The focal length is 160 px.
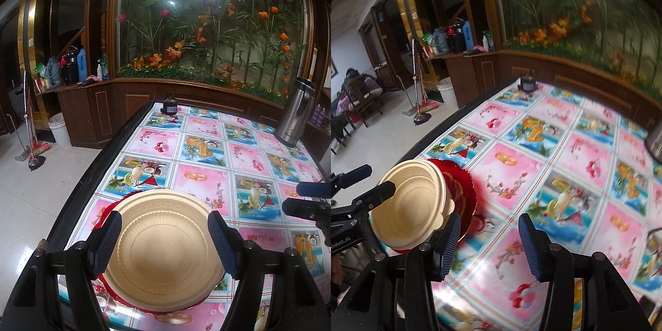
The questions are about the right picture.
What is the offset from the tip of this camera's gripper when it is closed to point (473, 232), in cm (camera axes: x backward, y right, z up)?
(-12.7, -3.5, -7.3)

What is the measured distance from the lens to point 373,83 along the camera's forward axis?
6.995ft

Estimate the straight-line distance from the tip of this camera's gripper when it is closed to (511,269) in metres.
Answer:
0.150

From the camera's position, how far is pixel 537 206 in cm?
27.6

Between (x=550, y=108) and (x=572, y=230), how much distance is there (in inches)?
14.71

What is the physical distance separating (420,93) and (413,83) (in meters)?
1.428

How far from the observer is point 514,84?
595 millimetres

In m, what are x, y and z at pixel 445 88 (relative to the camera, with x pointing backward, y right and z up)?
(-1.706, -0.611, 0.964)

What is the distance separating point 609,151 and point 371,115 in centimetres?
352.2

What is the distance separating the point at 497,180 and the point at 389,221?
0.225 metres

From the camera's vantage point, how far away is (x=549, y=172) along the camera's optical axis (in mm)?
316

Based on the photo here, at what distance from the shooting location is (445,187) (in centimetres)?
20.2

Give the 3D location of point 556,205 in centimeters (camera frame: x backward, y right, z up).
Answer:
(-27.3, 11.4, -7.3)

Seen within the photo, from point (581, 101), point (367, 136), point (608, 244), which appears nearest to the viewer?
point (608, 244)

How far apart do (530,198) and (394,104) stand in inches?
127.34

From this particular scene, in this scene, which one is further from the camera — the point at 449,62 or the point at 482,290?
the point at 449,62

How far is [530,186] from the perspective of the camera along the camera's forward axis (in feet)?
0.991

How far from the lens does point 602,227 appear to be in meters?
0.231

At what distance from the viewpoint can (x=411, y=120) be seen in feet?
6.222

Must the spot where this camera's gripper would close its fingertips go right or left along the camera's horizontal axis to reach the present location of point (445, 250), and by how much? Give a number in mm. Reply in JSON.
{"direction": "left", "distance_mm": 23}

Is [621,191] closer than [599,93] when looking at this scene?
Yes

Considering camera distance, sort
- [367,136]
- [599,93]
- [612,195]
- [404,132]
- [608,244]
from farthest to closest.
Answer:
[367,136], [404,132], [599,93], [612,195], [608,244]

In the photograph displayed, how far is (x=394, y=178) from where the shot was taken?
0.236 metres

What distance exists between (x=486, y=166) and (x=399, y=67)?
12.352 feet

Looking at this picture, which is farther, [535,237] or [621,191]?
[621,191]

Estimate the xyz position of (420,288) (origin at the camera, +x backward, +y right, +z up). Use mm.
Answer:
(-44, -31, -50)

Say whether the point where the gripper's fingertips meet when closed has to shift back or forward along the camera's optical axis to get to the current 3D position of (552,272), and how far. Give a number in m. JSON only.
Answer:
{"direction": "back", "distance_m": 0.066}
